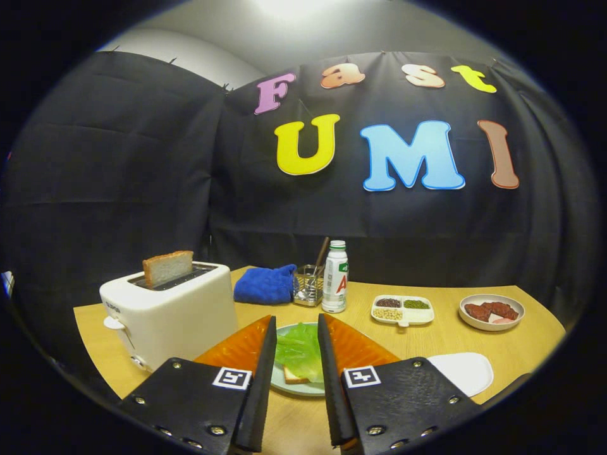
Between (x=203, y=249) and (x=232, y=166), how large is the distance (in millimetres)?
565

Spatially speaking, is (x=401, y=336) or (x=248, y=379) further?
(x=401, y=336)

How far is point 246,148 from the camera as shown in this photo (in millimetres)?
972

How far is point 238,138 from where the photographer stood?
100.2cm

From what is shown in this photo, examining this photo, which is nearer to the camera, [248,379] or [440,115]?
[248,379]

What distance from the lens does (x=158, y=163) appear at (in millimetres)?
780

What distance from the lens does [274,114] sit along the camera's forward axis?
0.91 metres

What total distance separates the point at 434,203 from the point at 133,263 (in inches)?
48.69

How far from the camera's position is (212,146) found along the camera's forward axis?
3.506 ft

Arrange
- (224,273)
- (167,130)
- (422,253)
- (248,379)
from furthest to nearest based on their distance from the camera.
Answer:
(167,130) → (422,253) → (224,273) → (248,379)

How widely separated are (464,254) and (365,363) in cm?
69.1

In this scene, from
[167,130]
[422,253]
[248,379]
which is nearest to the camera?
[248,379]

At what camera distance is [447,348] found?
0.26 m

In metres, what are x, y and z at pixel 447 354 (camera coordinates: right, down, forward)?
(0.271, 0.265, 0.239)

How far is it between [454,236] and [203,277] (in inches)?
27.86

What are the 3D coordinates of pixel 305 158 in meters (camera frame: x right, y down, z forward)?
(0.007, -0.331, 0.821)

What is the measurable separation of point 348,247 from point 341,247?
10.35 inches

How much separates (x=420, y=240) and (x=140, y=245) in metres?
1.15

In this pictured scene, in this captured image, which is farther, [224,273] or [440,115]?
[440,115]

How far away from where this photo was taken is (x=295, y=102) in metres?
0.85

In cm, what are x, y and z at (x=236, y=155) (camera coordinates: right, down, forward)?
(-35.1, -44.1, 100.3)

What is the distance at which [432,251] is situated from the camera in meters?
0.59

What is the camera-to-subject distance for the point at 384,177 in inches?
26.02
